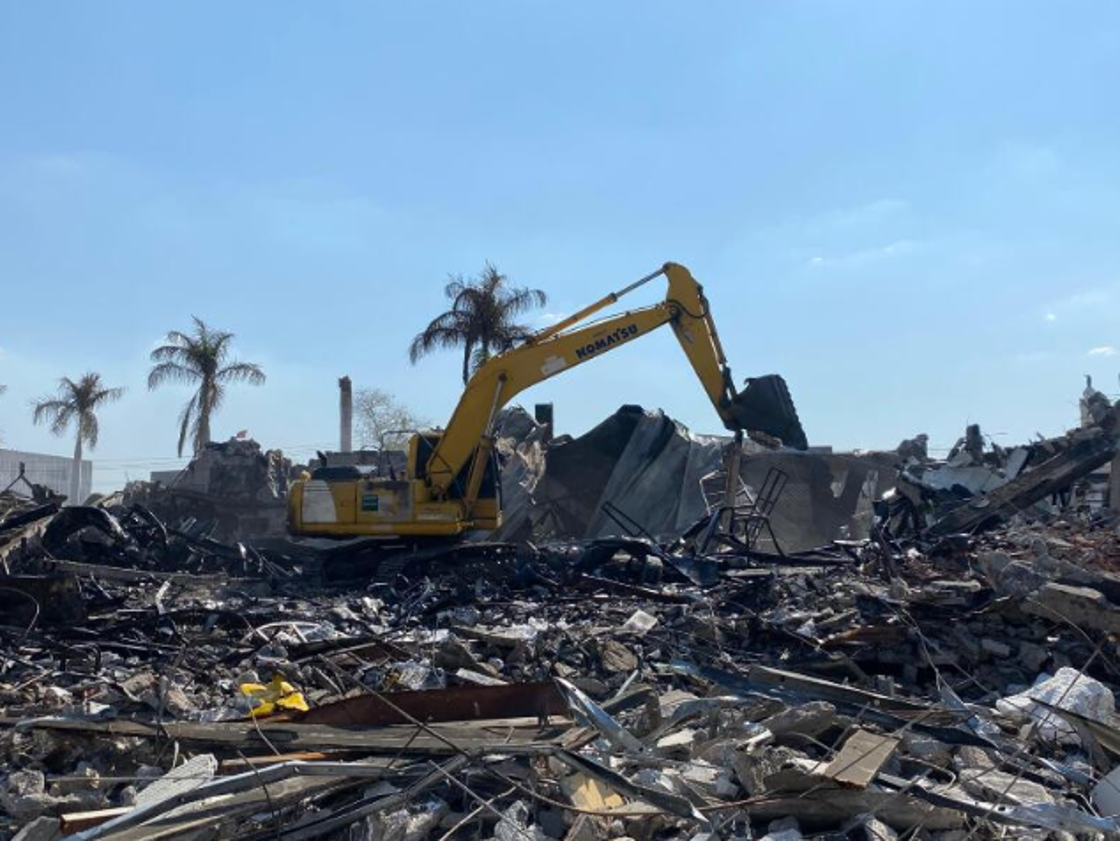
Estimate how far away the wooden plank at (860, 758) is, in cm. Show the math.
Edge pixels: (879, 733), (841, 784)
Real size ≈ 26.9 cm
Size in pixels = √((879 - 841)² + (784 - 733)²) = 64 px
Focal length ≈ 1100 px
Distance = focal length · real size / size in pixels = 1100 · 26.9 / 64 = 462.3 cm
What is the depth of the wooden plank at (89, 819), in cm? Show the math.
Edge pixels: (59, 821), (129, 809)
Real size ≈ 27.2 cm
Size in pixels = √((129 - 59)² + (821 - 809)²) = 71 px
Distance = focal length · real size / size in pixels = 1100 · 27.2 / 71 = 421.4 cm
